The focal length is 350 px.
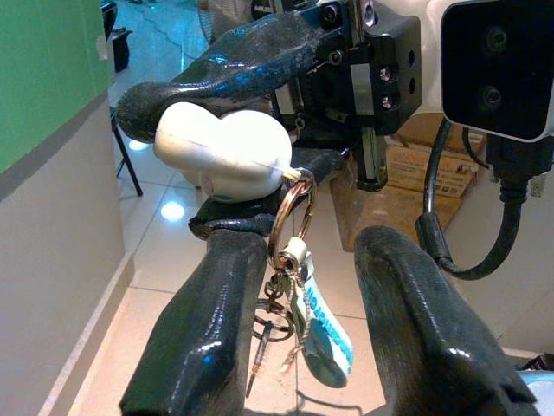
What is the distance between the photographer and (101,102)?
752mm

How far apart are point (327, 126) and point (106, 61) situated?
0.73m

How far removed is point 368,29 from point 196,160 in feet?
0.27

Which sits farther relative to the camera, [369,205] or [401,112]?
[369,205]

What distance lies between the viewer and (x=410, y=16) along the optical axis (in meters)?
0.14

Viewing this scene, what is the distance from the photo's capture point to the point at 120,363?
2.834 feet

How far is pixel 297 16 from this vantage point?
0.12 m

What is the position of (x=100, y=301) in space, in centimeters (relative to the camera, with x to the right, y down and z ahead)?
(-44.1, 23.2, 87.9)

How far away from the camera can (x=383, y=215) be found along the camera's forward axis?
3.697ft

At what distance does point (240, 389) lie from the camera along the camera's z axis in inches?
2.67

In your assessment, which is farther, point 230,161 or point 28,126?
point 28,126

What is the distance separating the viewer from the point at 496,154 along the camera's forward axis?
0.14 meters

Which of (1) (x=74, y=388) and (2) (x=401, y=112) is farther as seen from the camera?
(1) (x=74, y=388)

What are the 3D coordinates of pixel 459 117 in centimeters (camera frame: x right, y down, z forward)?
(6.8, -3.4, 13.0)

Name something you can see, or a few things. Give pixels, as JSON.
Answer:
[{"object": "gold ring", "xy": [291, 217]}]

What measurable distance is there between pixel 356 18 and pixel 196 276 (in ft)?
0.34

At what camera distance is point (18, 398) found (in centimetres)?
62.0

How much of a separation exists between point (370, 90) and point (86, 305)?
0.89 meters
